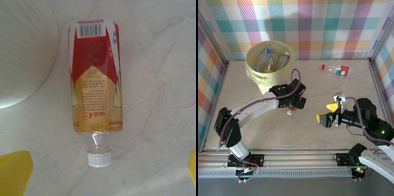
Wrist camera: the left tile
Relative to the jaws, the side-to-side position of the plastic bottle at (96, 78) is 0.014 m to the left.
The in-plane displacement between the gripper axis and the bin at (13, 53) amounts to 0.096 m to the left and 0.043 m up.
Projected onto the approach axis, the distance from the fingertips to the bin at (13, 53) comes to 0.095 m.
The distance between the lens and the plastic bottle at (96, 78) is 0.187 m.
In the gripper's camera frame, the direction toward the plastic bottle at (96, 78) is up.
